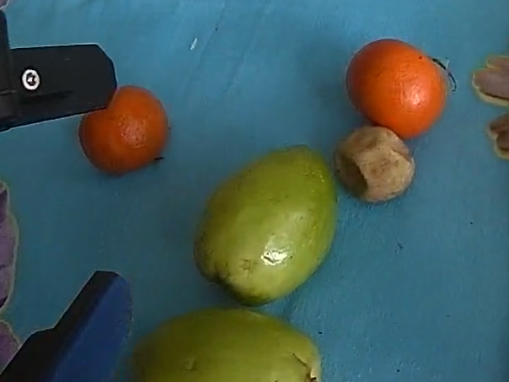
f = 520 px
<question>Give me the depth of the orange located at (x=394, y=83). No need to be exact.</question>
<answer>Around 7 inches</answer>
<question>0.81 inches wide hole, the orange located at (x=394, y=83) pass or not</question>
<answer>Nope</answer>
<question>Estimate the true distance between the orange located at (x=394, y=83) and the green fruit located at (x=226, y=376). No need to be exact.</question>
<answer>Around 4 inches</answer>
